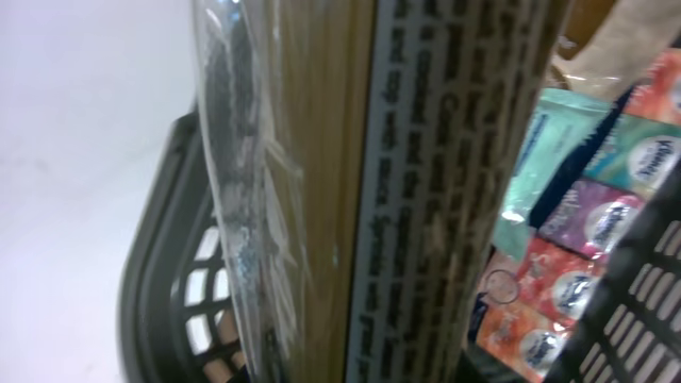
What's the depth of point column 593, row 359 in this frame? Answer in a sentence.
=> The camera sees point column 593, row 359 at a depth of 26.1 centimetres.
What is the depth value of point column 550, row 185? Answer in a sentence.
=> In this image, the depth of point column 550, row 185 is roughly 26.2 centimetres.
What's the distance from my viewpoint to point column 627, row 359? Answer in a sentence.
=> From the lens, point column 627, row 359 is about 21.6 centimetres away.
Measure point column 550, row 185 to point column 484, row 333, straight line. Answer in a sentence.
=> The direct distance between point column 550, row 185 and point column 484, row 333 works out to 13.4 centimetres.
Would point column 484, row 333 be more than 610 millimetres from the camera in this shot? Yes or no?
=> No
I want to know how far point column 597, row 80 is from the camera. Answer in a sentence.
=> Measured from the camera, point column 597, row 80 is 25.9 centimetres away.
